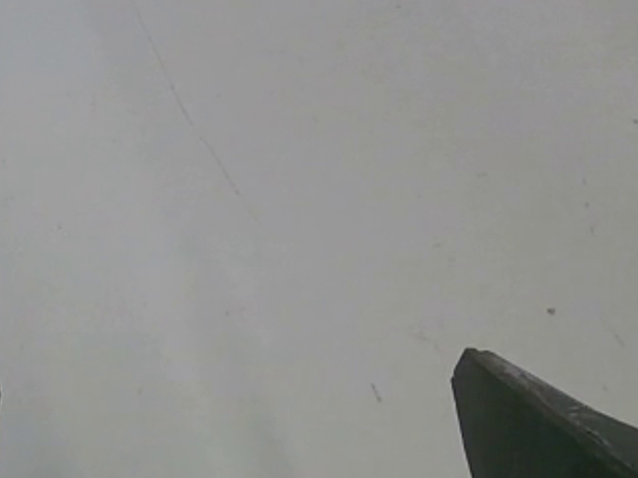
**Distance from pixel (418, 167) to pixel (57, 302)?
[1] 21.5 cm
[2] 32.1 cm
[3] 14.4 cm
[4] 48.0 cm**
1

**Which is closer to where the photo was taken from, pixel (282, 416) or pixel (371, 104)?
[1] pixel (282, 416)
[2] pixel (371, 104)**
1

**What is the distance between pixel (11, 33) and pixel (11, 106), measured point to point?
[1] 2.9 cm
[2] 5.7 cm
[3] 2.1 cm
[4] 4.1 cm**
2

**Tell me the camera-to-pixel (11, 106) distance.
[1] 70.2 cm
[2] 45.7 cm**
2

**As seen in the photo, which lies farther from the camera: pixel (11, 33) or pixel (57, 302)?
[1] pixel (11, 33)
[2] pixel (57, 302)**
1

